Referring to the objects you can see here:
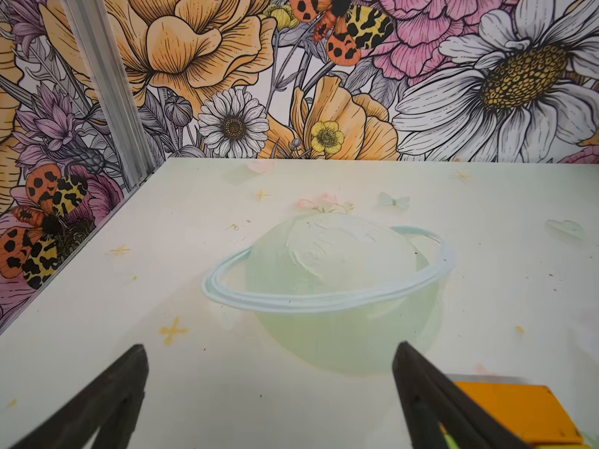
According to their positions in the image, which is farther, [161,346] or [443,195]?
[443,195]

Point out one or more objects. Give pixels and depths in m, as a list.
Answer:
- orange block (513, 412): 0.175 m

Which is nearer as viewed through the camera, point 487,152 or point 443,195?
point 443,195

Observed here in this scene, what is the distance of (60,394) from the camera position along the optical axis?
169mm

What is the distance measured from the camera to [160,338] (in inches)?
8.06

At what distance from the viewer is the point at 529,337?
23.1 centimetres

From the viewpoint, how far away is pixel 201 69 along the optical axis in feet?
1.304

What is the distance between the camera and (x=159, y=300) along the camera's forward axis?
0.232 meters

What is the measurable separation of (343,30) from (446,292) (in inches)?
14.04

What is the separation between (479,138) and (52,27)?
665 millimetres

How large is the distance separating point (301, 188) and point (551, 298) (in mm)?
295

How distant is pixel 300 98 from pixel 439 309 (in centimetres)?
35.0

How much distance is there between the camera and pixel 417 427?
3.49 inches

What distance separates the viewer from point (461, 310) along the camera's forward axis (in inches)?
9.67

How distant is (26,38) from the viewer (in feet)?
0.874

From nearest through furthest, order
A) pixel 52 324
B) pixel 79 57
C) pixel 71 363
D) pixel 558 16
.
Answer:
pixel 71 363 < pixel 52 324 < pixel 79 57 < pixel 558 16

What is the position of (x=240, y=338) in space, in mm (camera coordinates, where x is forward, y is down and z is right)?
(210, 89, -50)

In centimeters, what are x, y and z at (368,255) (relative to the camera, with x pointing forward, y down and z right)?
(29.4, 3.2, 7.6)
